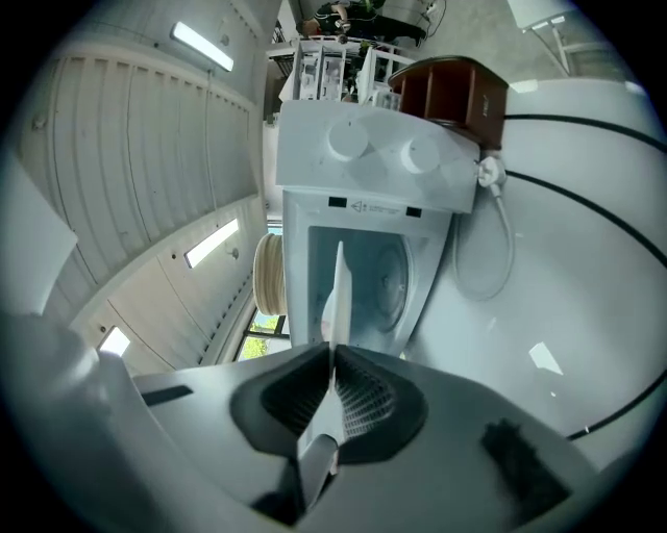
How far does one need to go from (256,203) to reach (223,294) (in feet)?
6.771

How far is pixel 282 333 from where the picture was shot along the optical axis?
104.09 inches

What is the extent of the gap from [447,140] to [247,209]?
3592 millimetres

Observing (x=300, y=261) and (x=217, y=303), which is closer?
(x=300, y=261)

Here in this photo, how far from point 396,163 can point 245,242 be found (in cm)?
346.7

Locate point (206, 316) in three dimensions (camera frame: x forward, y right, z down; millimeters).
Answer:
(1923, -1942, 757)

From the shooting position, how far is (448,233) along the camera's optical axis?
218 mm

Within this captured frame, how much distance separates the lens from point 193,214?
62.08 inches

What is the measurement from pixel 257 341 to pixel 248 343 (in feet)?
0.549

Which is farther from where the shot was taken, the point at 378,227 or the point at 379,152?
the point at 378,227

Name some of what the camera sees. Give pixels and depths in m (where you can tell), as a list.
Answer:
- control knobs (343, 141): 0.120 m
- glass turntable (392, 283)
- plate (337, 296)

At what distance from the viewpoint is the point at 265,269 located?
31.3cm

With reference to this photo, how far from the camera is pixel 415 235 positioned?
21.0cm

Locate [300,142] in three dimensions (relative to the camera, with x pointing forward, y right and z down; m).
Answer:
(0.125, -0.033, -0.120)

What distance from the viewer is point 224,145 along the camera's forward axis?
183.6 cm

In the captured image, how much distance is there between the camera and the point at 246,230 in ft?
9.792

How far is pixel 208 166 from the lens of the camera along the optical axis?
1658mm

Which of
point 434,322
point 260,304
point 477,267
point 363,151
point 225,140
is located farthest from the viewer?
point 225,140
